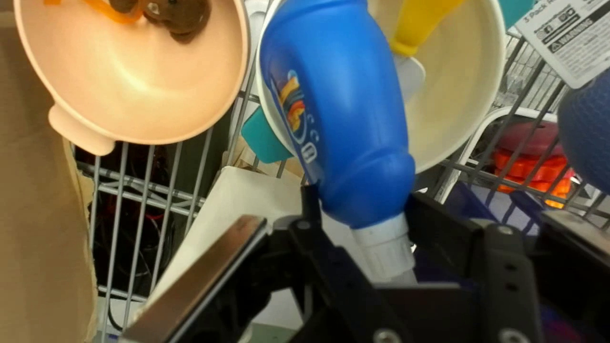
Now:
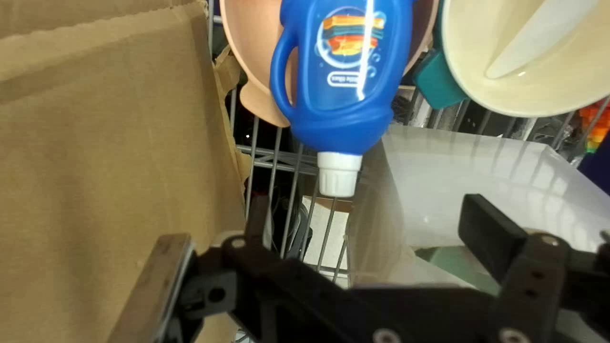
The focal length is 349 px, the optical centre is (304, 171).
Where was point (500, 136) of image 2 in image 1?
hidden
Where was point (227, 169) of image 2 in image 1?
[58, 190]
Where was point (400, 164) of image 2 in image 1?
[215, 212]
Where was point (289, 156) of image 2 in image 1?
[137, 182]
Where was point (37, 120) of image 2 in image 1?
out of view
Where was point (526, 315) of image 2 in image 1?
on the gripper
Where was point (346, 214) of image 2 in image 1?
hidden
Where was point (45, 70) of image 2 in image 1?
out of view
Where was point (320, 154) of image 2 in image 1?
moved
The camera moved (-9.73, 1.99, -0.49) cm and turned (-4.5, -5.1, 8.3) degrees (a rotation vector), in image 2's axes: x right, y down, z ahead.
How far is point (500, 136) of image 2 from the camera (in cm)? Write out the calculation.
In image 1: hidden, so can't triangulate
Estimated depth ~ 28.4 cm
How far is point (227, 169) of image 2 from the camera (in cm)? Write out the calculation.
In image 1: (58, 190)
Lens distortion: small
Corrected for the turn = (58, 190) rotated by (4.5, 5.1, -8.3) degrees = (106, 193)
Disparity in x = 106 - 227 = -121 px
Pixels from centre = 106 - 304 = -198 px
Depth = (focal length * move right - pixels from centre * move ahead) / disparity = (349 * (-9.73) - (-198) * (-0.49)) / (-121) = (-3395.77 - 97.02) / (-121) = -3492.79 / (-121) = 28.9 cm
